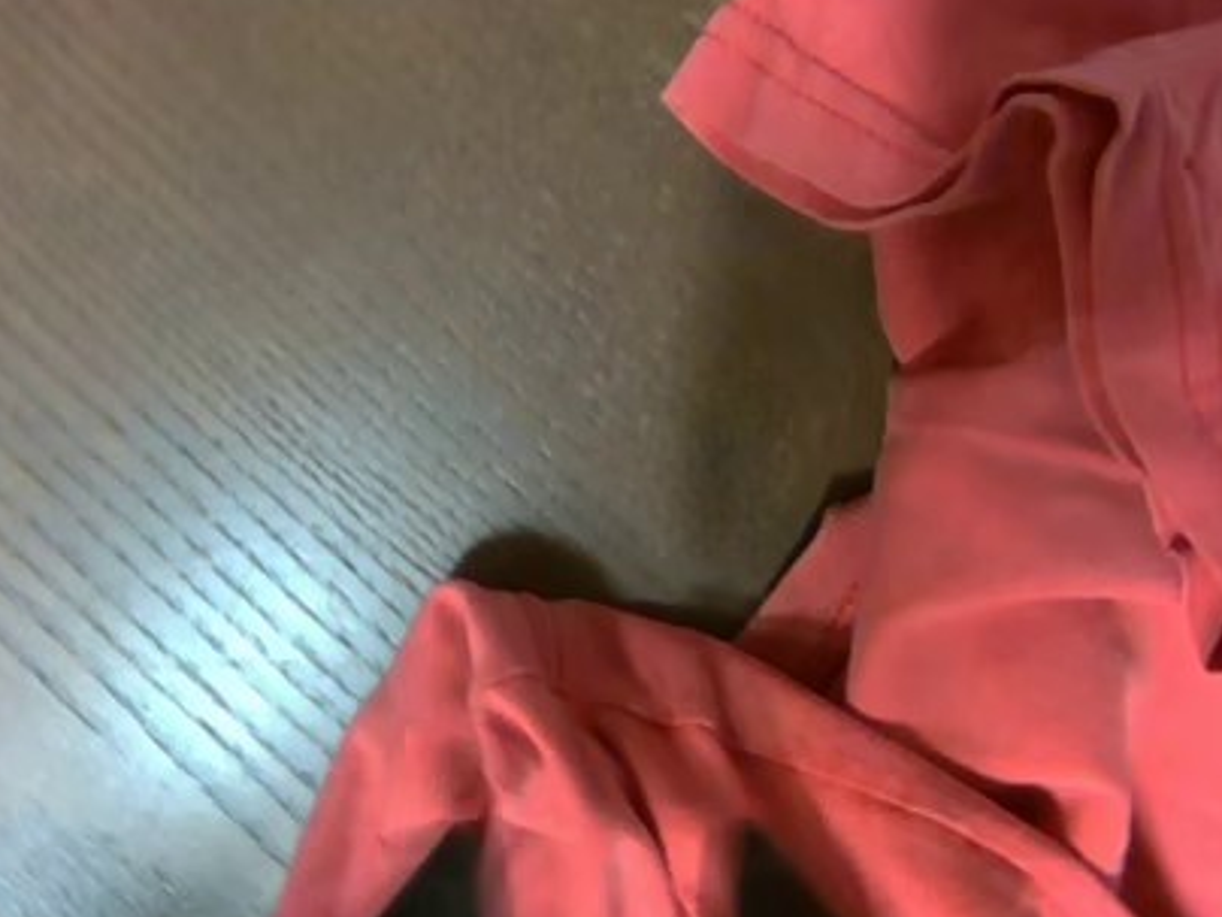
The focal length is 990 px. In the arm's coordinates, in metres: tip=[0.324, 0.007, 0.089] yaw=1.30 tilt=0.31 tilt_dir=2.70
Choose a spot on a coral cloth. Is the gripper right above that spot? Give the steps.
Coral cloth: at (1159, 204)
Spot straight below the gripper: (576, 641)
Gap right in the picture ≈ 0.085 m
Gap up in the picture ≈ 0.074 m
Picture right, in the arm's axes = (cos(yaw), sin(yaw)) = (cos(1.30), sin(1.30)) = (0.267, 0.964)
Picture up, in the arm's axes = (-sin(yaw), cos(yaw)) = (-0.964, 0.267)
Move = gap right × picture right + gap up × picture up = 0.085 × (0.267, 0.964) + 0.074 × (-0.964, 0.267) = (-0.049, 0.102) m
New position = tip + move = (0.324, 0.007) + (-0.049, 0.102) = (0.275, 0.109) m
Length of the move = √((-0.049)² + 0.102²) = 0.113 m
Lined up (within 0.02 m)? 0.113 ≥ 0.02, so no
